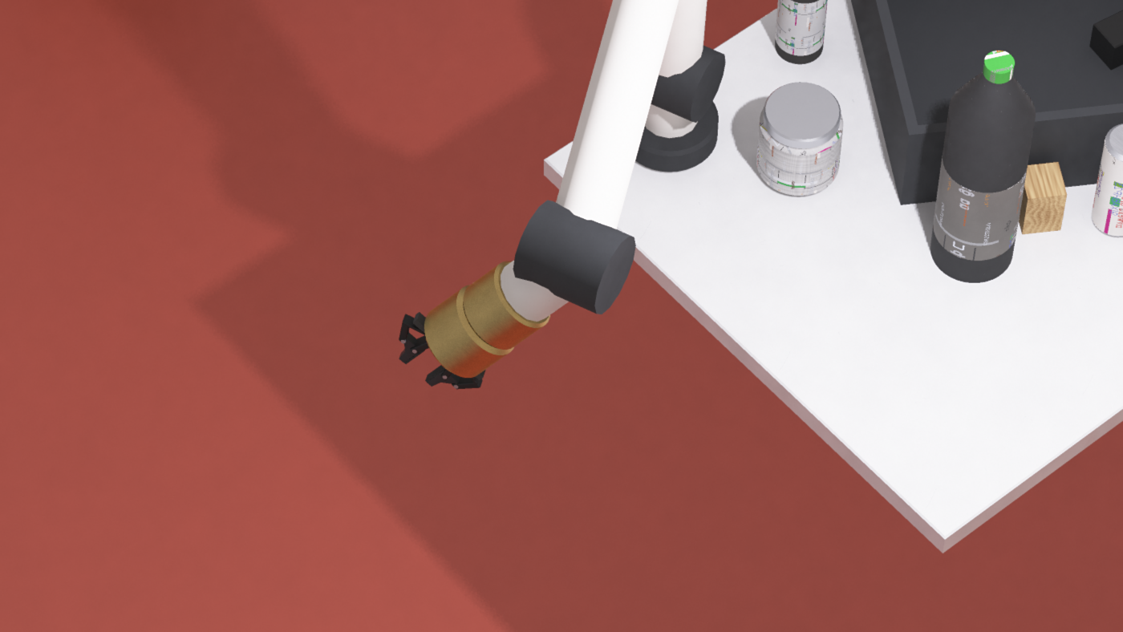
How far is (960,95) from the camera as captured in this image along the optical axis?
13.138ft

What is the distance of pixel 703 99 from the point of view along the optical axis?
4.196 m

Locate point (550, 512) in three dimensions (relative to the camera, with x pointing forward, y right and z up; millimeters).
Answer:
(5014, -14, -248)

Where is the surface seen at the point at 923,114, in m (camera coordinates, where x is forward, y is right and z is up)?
(4.309, 0.394, 0.219)

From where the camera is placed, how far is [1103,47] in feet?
14.232

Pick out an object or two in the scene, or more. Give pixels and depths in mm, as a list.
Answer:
- block (1043, 199): 4170 mm
- bottle (983, 174): 4029 mm

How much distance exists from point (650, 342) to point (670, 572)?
0.354 meters

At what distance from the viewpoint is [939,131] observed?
4.145 metres

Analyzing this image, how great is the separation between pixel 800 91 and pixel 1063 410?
1.459 ft

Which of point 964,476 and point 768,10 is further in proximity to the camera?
point 768,10

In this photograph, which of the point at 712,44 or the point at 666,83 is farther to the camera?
the point at 712,44

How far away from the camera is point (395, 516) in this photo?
5009mm

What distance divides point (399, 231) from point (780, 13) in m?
1.092

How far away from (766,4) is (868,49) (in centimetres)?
119.2

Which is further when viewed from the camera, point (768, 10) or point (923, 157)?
point (768, 10)

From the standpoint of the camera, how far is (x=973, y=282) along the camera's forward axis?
417.7cm

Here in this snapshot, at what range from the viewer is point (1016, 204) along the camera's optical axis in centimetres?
409.5

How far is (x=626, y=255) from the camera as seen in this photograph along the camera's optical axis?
12.139ft
